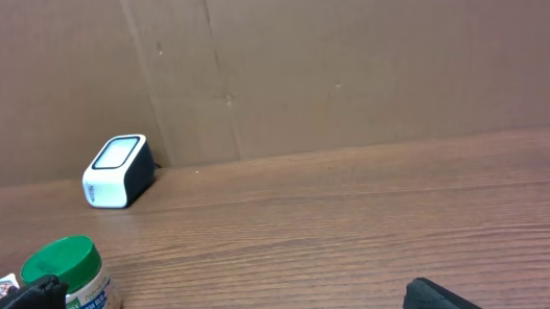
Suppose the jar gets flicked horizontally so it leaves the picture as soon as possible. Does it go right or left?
left
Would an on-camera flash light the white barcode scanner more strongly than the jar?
no
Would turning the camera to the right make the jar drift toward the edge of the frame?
yes
